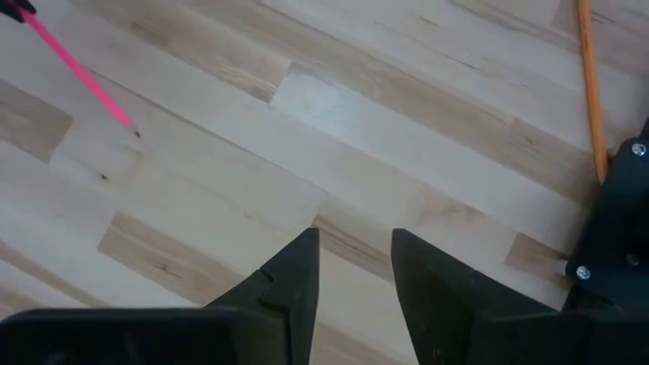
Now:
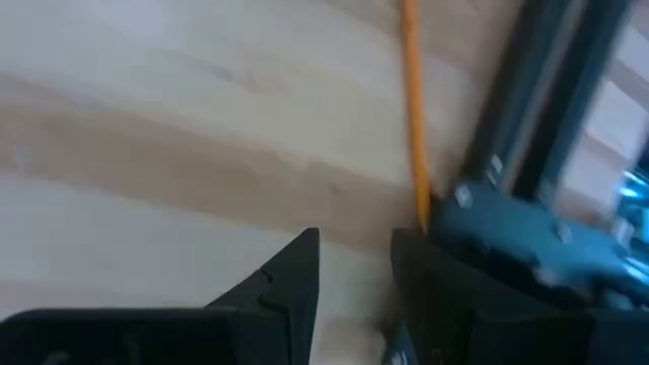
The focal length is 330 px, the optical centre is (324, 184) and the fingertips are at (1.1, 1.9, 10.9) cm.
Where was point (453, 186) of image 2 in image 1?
[628, 145]
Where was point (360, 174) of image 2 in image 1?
[550, 134]
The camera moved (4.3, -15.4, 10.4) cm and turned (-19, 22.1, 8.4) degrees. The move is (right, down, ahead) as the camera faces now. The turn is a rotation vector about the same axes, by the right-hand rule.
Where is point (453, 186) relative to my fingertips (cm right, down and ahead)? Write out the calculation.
Match in image 1: (628, 145)
Lens distortion: small
Without the rotation = (628, 145) rotated by (19, -22.1, -8.4) degrees = (451, 16)
Shift in y = 16 - 186 = -170 px
Pixels from centre = 16 - 184 = -168 px
Depth = (focal length · move down - pixels from centre · move ahead) / shift = (330 · (-15.4) - (-168) · 10.4) / (-170) = (-5082 - (-1747.2)) / (-170) = -3334.8 / (-170) = 19.6 cm
Right of the camera = (x - centre x) · depth / focal length = (453 - 324) · 19.6 / 330 = 7.7 cm
Down from the camera = (y - centre y) · depth / focal length = (186 - 184) · 19.6 / 330 = 0.1 cm
From the fingertips = (right, down, depth) - fingertips = (7.7, 0.1, 19.6) - (1.1, 1.9, 10.9) = (6.6, -1.8, 8.7) cm
Between the fingers? no
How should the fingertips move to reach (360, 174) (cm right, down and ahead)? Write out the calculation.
Match in image 1: (550, 134)
Lens distortion: small
Without the rotation = (550, 134) rotated by (19, -22.1, -8.4) degrees = (394, 6)
Shift in y = 6 - 174 = -168 px
Pixels from centre = 6 - 184 = -178 px
Depth = (focal length · move down - pixels from centre · move ahead) / shift = (330 · (-15.4) - (-178) · 10.4) / (-168) = (-5082 - (-1851.2)) / (-168) = -3230.8 / (-168) = 19.2 cm
Right of the camera = (x - centre x) · depth / focal length = (360 - 324) · 19.2 / 330 = 2.1 cm
Down from the camera = (y - centre y) · depth / focal length = (174 - 184) · 19.2 / 330 = -0.6 cm
From the fingertips = (right, down, depth) - fingertips = (2.1, -0.6, 19.2) - (1.1, 1.9, 10.9) = (1.0, -2.5, 8.3) cm
Between the fingers? no
